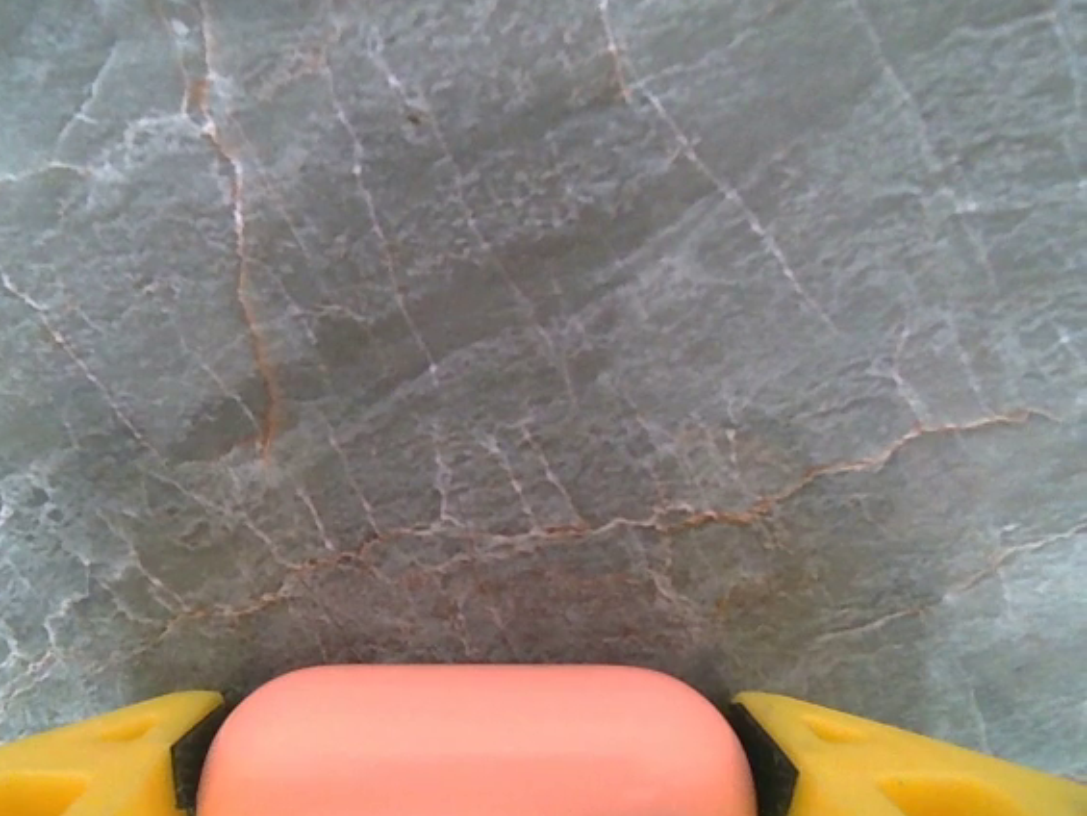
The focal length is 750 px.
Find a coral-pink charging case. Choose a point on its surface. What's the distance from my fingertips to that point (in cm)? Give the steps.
Where the fingertips would meet: pixel (482, 727), depth ~ 9.3 cm
Coral-pink charging case: pixel (370, 788), depth ~ 7.3 cm
Ahead = object depth - fingertip depth = 7.3 - 9.3 = -2.0 cm
Right of the fingertips ~ -1.1 cm
Down from the fingertips ~ -0.2 cm
Total distance = sqrt(ahead**2 + right**2 + down**2) = sqrt((-2.0)**2 + (-1.1)**2 + (-0.2)**2) = 2.3 cm
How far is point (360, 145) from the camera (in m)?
0.072
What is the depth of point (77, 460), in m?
0.083
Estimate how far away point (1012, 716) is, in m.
0.091
